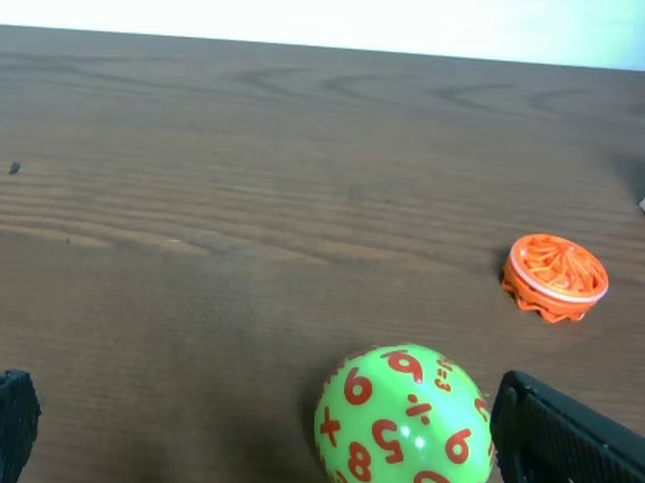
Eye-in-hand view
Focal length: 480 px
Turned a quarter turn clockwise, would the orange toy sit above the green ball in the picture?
no

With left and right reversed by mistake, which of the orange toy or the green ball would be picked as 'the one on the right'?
the green ball

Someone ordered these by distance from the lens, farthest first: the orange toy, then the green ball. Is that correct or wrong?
correct

